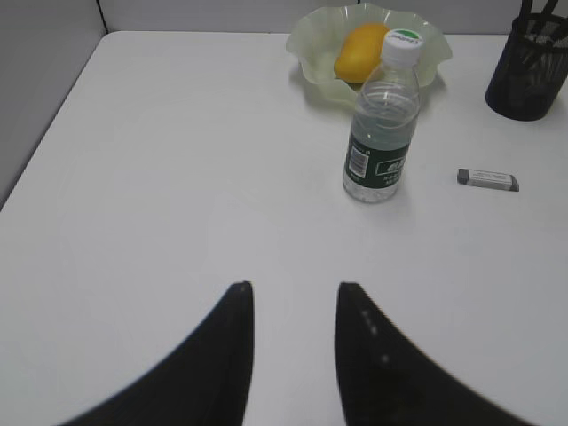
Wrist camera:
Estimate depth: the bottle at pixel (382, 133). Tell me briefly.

Somewhere near 39.0 centimeters.

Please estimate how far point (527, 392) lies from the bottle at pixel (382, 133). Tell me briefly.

They're about 23.3 centimeters apart.

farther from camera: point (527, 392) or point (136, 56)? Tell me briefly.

Looks like point (136, 56).

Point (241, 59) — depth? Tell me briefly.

Around 63.8 centimeters.

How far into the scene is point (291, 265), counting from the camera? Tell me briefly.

Close to 40.6 centimeters.

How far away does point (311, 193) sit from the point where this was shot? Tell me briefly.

Roughly 46.6 centimeters.

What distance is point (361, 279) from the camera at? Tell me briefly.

I'd say 39.7 centimeters.

